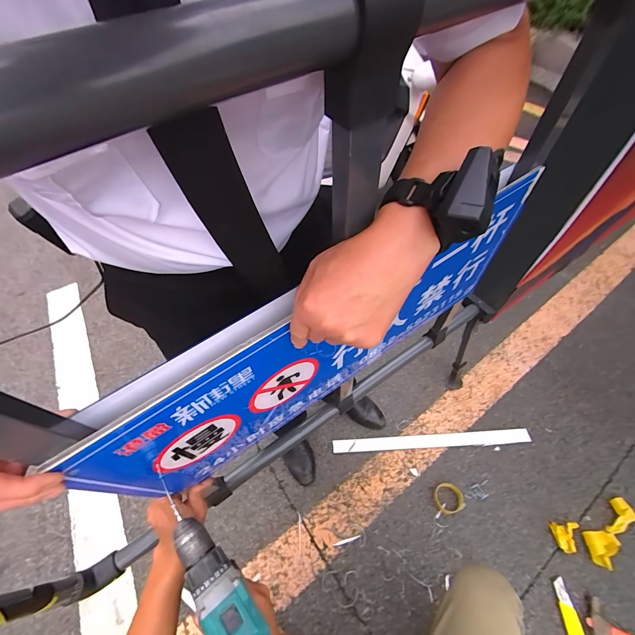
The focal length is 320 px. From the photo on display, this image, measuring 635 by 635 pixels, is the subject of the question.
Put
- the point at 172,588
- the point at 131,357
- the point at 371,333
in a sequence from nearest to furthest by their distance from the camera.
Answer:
the point at 371,333 → the point at 172,588 → the point at 131,357

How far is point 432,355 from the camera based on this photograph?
4.236 feet

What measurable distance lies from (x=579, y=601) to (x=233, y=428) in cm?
110.0

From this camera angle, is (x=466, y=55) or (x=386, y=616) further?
(x=386, y=616)

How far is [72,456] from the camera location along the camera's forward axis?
277mm

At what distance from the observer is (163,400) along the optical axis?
30.2cm

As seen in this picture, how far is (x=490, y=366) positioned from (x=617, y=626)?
759 mm

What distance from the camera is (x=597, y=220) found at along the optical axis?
0.84 m

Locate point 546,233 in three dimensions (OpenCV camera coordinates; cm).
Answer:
(52.4, -19.1, 73.2)

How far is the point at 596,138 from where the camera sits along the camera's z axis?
0.63 m

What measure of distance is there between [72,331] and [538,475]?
212.8 centimetres

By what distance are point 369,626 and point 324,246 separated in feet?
3.33

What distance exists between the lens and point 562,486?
105.0cm

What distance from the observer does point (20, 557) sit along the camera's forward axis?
1013 mm

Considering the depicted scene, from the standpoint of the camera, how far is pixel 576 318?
1421 mm

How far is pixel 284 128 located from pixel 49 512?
1455 mm

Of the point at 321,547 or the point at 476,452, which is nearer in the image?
the point at 321,547

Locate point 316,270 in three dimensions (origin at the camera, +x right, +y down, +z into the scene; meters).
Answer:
(-0.001, -0.043, 0.293)

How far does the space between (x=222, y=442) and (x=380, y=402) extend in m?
0.88

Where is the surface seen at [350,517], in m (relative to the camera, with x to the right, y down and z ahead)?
(0.107, 0.640, 1.025)

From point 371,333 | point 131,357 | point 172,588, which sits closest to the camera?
point 371,333

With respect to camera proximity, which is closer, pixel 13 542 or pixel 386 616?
pixel 386 616

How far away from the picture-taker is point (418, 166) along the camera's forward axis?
290mm
